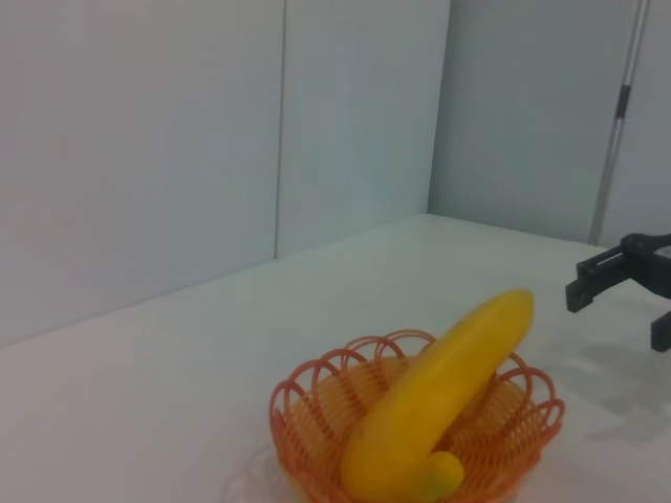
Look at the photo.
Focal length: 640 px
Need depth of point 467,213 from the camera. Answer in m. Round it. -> 0.98
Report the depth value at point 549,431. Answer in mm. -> 328
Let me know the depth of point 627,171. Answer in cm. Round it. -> 84
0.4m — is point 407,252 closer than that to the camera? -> No.
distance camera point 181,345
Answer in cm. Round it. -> 48
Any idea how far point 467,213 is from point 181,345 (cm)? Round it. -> 61
